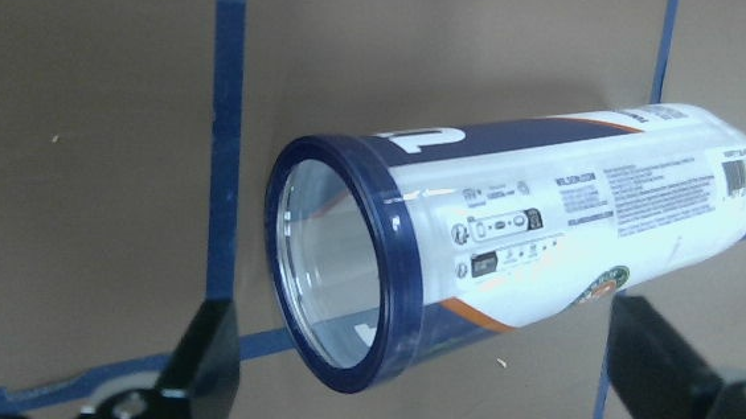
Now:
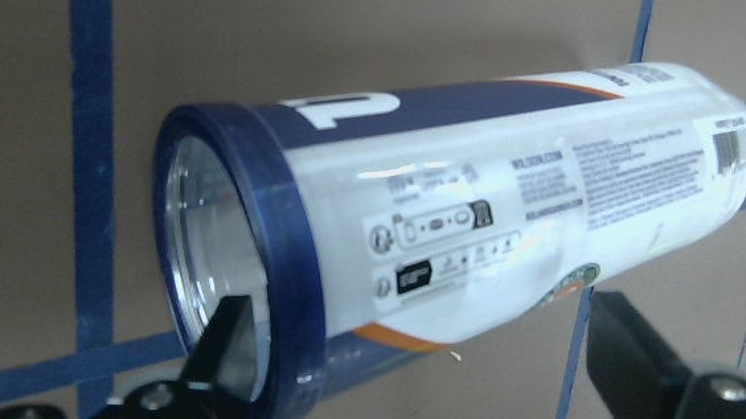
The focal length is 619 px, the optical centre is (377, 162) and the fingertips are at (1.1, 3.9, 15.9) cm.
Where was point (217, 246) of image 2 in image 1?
[311, 250]
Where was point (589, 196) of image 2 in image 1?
[618, 209]
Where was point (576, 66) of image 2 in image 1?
[603, 107]
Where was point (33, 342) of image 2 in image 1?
[173, 334]
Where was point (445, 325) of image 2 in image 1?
[507, 308]
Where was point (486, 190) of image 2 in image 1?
[536, 201]
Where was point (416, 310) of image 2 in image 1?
[486, 291]
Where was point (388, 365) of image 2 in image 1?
[463, 340]
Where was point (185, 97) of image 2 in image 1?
[296, 136]
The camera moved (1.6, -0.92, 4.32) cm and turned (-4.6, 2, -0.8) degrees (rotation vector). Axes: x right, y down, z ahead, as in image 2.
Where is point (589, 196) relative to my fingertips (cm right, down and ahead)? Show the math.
In image 1: (618, 209)
Lens distortion: small
Corrected for the turn = (618, 209) rotated by (4.6, -2, 0.8) degrees = (592, 162)
Parallax in y = 162 − 196 = -34 px
Pixels from centre = 162 − 162 = 0 px
Depth = (focal length × move down − pixels from centre × move ahead) ÷ parallax = (619 × (-0.92) − 0 × 4.32) ÷ (-34) = (-569.48 − 0) ÷ (-34) = -569.48 ÷ (-34) = 16.7 cm
Right of the camera = (x − centre x) × depth ÷ focal length = (589 − 377) × 16.7 ÷ 619 = 5.7 cm
Down from the camera = (y − centre y) × depth ÷ focal length = (196 − 162) × 16.7 ÷ 619 = 0.9 cm
Offset = (right, down, depth) − fingertips = (5.7, 0.9, 16.7) − (1.1, 3.9, 15.9) = (4.6, -3.0, 0.8) cm
Would the fingertips close on that exact spot? no
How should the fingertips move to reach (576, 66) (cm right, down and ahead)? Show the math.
In image 1: (603, 107)
Lens distortion: small
Corrected for the turn = (603, 107) rotated by (4.6, -2, 0.8) degrees = (582, 60)
Parallax in x = 582 − 576 = 6 px, too small to triangulate
Estimated depth ≈ 27.0 cm
Right of the camera = (x − centre x) × depth ÷ focal length = (576 − 377) × 27.0 ÷ 619 = 8.7 cm
Down from the camera = (y − centre y) × depth ÷ focal length = (66 − 162) × 27.0 ÷ 619 = -4.2 cm
Offset = (right, down, depth) − fingertips = (8.7, -4.2, 27.0) − (1.1, 3.9, 15.9) = (7.6, -8.1, 11.1) cm
Would the fingertips close on that exact spot? no
